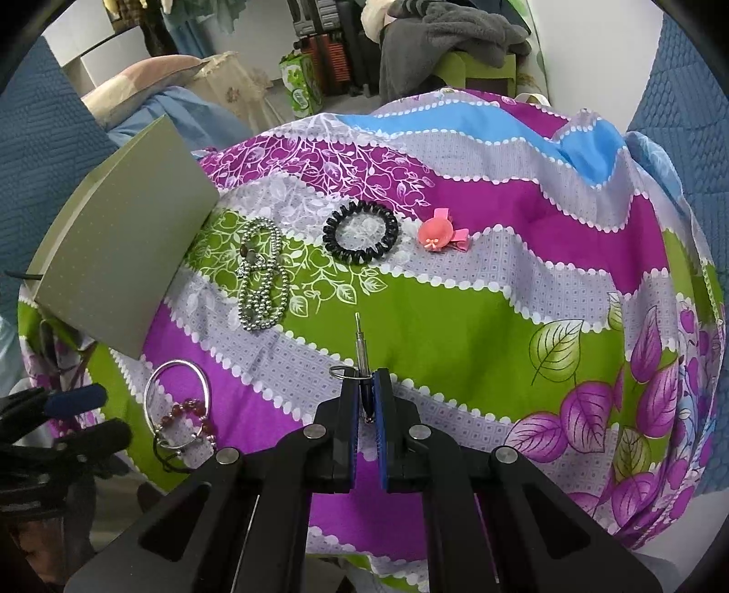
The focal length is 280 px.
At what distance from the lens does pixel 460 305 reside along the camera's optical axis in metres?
0.146

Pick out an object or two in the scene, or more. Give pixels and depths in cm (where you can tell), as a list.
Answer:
- bangle [151,388]
- pink hair clip [439,235]: 17.4 cm
- black spiral hair tie [360,237]
- key ring [343,377]
- silver bead necklace [262,278]

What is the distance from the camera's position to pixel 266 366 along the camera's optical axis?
6.10 inches

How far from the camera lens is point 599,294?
0.135 meters

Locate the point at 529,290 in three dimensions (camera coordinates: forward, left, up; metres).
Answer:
(0.151, -0.104, 0.008)

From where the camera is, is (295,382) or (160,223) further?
(160,223)

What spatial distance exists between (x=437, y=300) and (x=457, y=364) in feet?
0.126

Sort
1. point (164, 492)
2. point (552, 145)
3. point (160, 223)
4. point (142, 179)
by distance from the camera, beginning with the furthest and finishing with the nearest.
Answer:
point (552, 145) > point (160, 223) > point (142, 179) > point (164, 492)

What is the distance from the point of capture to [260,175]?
0.770ft

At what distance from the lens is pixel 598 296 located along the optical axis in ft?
0.445

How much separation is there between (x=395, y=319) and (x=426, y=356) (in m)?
0.028

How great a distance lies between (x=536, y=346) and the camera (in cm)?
13.9

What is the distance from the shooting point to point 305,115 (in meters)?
1.194

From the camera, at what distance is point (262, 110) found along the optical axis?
67.7 centimetres

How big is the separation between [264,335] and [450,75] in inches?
24.42

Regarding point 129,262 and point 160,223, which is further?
point 160,223

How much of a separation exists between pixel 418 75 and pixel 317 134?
429 millimetres

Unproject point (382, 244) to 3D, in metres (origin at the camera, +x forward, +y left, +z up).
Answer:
(0.181, -0.013, 0.039)
